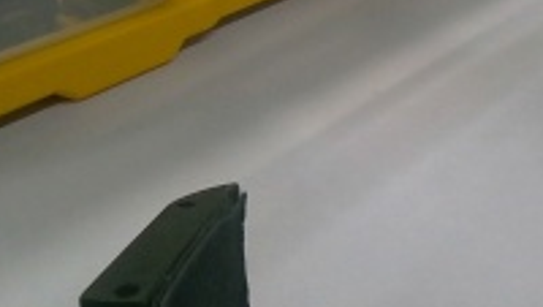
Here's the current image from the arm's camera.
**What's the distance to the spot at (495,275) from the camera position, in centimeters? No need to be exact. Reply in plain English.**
From where the picture was taken, the spot at (495,275) is about 19 cm away.

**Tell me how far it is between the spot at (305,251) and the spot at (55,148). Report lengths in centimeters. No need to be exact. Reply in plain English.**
From the spot at (305,251) to the spot at (55,148) it is 11 cm.

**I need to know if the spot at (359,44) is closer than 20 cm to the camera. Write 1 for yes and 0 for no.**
0

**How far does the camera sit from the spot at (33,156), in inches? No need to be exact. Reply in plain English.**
The spot at (33,156) has a depth from the camera of 10 in.

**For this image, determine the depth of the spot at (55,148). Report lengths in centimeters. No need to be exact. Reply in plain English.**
The range from the camera to the spot at (55,148) is 25 cm.

